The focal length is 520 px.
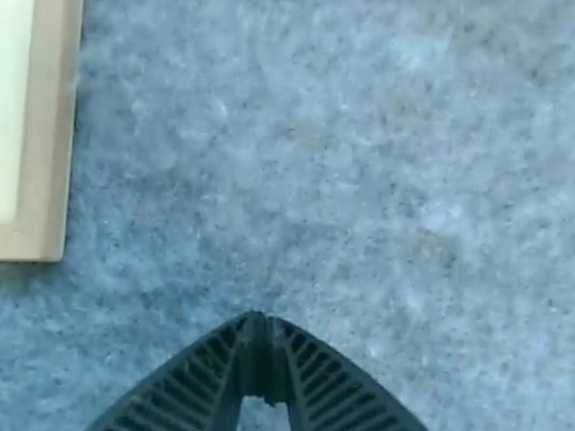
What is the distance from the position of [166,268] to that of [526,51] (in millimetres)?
110

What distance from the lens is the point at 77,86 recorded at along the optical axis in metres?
0.148

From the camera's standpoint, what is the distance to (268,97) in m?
0.141

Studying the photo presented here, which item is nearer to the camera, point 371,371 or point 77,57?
point 371,371

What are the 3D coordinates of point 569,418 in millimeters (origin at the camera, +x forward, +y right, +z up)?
(121, 66, -48)

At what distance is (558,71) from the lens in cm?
13.4

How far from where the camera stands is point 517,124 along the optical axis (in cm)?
13.3

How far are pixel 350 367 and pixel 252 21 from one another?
96 millimetres

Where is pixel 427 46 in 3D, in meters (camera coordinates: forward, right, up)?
(0.139, 0.037, 0.045)

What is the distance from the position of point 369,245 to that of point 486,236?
2.9 cm

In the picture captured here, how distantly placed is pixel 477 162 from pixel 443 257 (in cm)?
2.6

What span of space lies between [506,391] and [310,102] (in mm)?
87

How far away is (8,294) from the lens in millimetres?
143

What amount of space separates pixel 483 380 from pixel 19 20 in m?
0.158

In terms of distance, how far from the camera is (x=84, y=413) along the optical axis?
0.446 ft

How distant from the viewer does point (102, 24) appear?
151mm

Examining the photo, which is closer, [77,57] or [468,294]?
[468,294]

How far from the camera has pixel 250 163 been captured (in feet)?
0.456

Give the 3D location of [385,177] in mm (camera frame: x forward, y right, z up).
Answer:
(134, 25, 10)

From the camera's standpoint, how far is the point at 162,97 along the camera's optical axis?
0.475ft
